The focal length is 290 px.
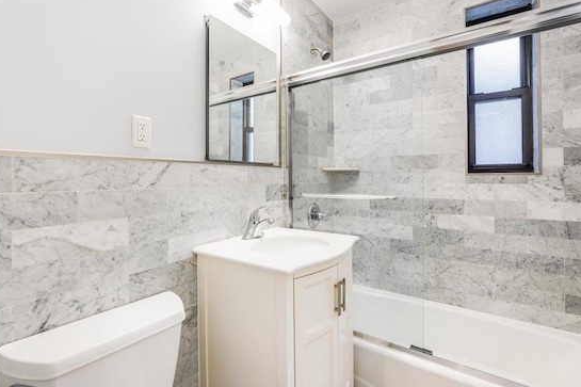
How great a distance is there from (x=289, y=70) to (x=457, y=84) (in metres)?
1.12

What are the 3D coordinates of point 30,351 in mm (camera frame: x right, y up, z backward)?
(-627, -379, -662)

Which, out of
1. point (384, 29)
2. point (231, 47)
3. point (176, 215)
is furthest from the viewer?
point (384, 29)

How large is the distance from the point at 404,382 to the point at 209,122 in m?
1.46

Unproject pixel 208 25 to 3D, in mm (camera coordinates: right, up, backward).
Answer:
(-366, 745, -1227)

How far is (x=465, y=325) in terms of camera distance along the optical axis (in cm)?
183

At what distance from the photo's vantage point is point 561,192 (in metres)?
1.69

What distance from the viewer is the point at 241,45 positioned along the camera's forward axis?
1441mm

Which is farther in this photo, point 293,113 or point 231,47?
point 293,113

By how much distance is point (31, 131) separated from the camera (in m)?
0.74

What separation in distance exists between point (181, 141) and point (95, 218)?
0.43 meters

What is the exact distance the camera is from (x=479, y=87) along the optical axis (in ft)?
6.47

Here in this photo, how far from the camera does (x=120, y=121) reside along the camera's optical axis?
93cm

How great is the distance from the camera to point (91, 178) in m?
0.85

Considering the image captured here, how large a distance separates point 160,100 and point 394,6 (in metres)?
1.99

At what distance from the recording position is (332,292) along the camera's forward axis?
3.74 ft

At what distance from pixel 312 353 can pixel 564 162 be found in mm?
1744

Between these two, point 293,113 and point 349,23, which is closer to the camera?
point 293,113

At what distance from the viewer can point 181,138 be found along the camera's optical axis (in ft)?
3.73

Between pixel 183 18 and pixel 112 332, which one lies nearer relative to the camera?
pixel 112 332

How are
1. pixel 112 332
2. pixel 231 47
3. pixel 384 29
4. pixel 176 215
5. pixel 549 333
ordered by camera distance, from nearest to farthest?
pixel 112 332, pixel 176 215, pixel 231 47, pixel 549 333, pixel 384 29

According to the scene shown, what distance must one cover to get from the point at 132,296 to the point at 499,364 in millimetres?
1932

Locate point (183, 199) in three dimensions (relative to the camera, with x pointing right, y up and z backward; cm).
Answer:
(-44, -2, -114)
